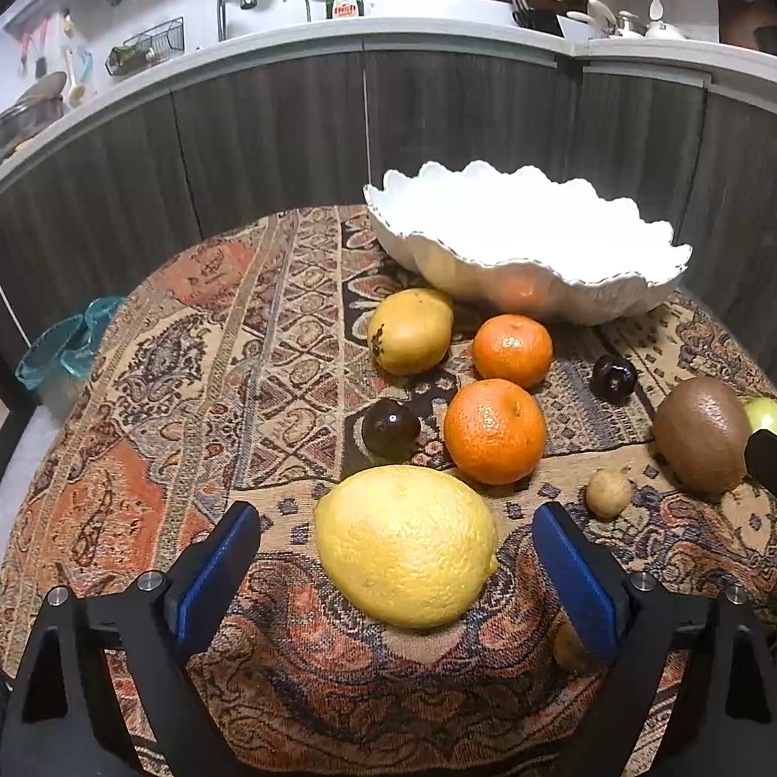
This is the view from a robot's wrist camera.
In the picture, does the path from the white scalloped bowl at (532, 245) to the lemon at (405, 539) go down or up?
Down
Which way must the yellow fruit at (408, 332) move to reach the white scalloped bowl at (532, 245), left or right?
Right
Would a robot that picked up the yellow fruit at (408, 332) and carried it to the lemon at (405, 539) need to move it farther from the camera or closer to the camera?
Closer
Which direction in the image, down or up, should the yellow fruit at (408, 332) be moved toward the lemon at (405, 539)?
Down
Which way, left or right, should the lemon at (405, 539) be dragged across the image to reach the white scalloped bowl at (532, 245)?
Right
